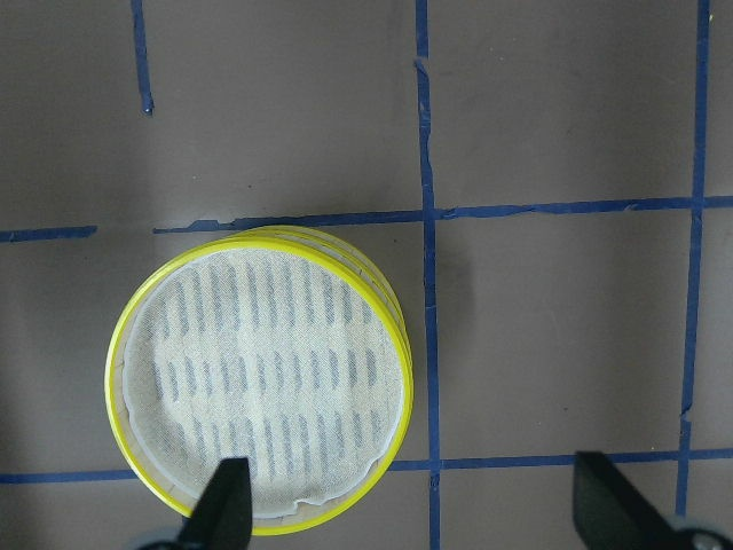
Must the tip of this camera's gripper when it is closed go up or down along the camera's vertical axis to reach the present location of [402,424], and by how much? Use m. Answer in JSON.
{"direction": "down", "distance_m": 0.048}

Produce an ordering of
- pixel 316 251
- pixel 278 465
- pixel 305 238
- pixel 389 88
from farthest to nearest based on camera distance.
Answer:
pixel 389 88 > pixel 278 465 > pixel 305 238 > pixel 316 251

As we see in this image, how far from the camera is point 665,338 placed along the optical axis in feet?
1.594

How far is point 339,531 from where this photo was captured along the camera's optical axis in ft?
1.716

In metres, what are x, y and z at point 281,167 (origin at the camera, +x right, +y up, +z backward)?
(-0.077, 0.095, -0.470)

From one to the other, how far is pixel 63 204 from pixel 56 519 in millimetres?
315

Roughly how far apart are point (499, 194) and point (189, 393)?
310 mm

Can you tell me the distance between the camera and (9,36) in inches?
18.03

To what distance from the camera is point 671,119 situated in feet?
1.497

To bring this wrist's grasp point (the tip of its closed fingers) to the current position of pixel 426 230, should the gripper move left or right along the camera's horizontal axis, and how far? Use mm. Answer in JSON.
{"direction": "right", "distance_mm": 40}

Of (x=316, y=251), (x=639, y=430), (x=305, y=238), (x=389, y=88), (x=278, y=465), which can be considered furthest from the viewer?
(x=639, y=430)

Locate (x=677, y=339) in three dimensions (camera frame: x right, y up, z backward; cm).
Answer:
(28.2, -5.9, -48.6)

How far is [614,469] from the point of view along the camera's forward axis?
133mm

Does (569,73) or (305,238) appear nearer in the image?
(305,238)

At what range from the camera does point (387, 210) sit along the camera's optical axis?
474 millimetres

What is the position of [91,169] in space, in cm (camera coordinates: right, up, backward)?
(-24.8, 9.5, -47.5)

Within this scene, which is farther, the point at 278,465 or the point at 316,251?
the point at 278,465

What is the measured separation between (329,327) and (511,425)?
0.705 feet

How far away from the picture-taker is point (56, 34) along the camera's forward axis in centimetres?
45.7

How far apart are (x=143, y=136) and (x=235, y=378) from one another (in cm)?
22.9

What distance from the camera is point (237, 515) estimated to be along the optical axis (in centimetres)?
13.2

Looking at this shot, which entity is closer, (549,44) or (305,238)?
(305,238)

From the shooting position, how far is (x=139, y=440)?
39.9cm

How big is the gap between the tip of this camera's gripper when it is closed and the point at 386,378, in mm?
248

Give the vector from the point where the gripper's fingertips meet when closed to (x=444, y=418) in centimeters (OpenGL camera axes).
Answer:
(6.0, -7.8, -34.2)

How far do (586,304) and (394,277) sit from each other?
6.92 inches

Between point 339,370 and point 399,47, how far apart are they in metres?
0.275
